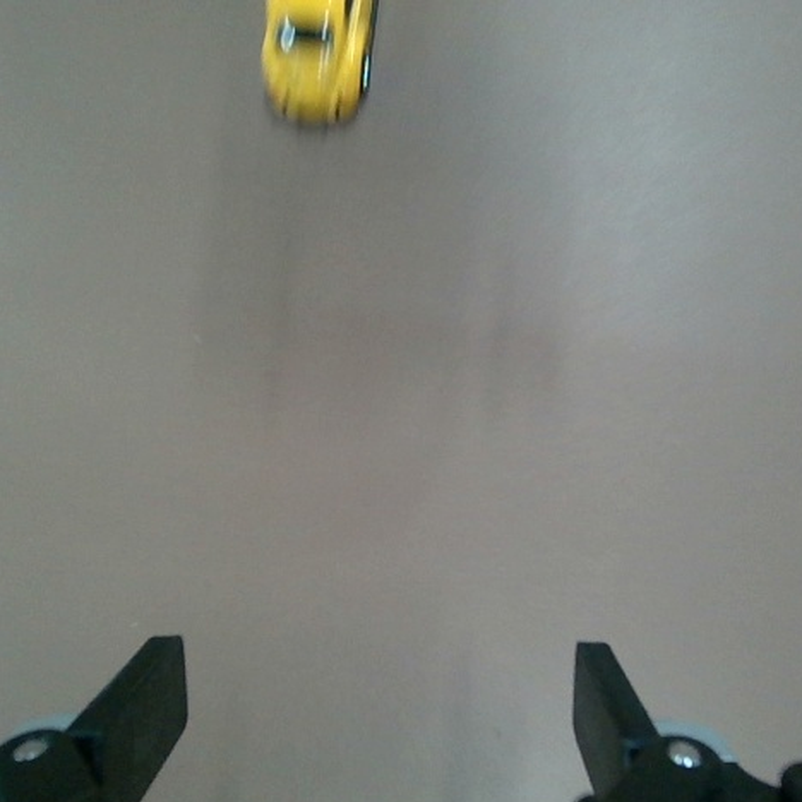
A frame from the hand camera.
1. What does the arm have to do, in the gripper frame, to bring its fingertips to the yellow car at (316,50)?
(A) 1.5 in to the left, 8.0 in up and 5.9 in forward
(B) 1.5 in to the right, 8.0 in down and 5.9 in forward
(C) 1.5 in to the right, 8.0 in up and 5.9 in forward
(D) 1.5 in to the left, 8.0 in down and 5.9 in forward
(A) 1.5 in to the left, 8.0 in up and 5.9 in forward
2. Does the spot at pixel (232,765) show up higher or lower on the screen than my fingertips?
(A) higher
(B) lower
(B) lower
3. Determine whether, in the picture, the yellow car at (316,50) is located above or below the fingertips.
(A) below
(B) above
(B) above
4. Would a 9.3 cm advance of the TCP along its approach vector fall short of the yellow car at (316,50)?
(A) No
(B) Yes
(B) Yes
